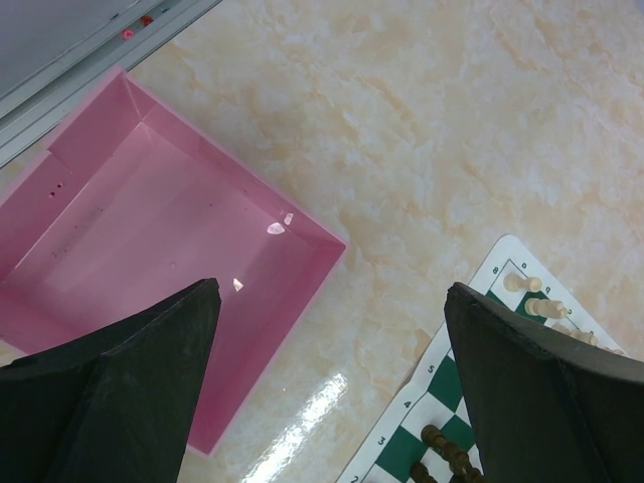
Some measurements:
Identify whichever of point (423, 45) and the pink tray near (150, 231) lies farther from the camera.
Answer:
point (423, 45)
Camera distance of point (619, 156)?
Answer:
42.8 centimeters
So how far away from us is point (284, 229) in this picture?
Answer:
30.5 centimeters
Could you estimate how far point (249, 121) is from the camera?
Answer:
30.5 centimeters
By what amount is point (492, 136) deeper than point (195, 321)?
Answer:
25.0 centimeters
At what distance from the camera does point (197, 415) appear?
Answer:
26.8 centimeters
